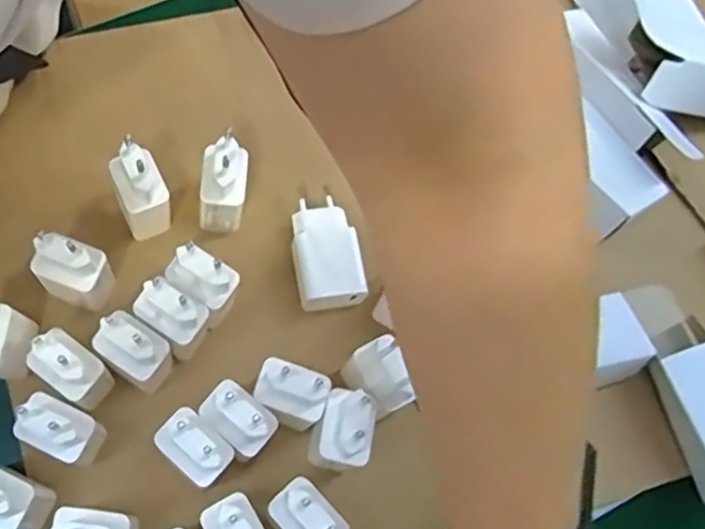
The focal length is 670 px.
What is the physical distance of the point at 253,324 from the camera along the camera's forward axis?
1.411 ft

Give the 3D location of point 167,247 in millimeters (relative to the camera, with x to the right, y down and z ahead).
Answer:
(-125, -11, 432)

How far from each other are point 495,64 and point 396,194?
1.98 inches

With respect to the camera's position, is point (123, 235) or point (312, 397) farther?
point (123, 235)

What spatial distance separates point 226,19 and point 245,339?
23.6 centimetres

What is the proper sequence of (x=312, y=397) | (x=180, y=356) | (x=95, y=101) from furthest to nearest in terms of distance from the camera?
(x=95, y=101) → (x=180, y=356) → (x=312, y=397)

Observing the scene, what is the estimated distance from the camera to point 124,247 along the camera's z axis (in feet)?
1.387

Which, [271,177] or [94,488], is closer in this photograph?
[94,488]

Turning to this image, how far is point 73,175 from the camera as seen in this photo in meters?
0.423

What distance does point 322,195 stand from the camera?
0.449 m

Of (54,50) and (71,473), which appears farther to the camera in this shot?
(54,50)

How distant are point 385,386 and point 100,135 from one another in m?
0.250

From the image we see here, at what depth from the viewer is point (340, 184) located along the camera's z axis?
44.9cm

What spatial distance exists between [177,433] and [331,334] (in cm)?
13.5

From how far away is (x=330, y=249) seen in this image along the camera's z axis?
42.5cm

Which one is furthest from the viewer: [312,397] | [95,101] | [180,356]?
[95,101]

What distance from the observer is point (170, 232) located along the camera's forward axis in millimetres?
434

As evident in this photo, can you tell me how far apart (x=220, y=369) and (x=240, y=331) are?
0.028 metres

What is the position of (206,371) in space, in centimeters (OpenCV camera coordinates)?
(-9.5, 6.8, 41.3)

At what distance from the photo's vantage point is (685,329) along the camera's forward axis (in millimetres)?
477

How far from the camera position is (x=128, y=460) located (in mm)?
376

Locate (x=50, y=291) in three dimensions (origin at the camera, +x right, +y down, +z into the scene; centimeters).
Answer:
(-19.0, 1.7, 39.1)

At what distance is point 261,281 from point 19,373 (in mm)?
165
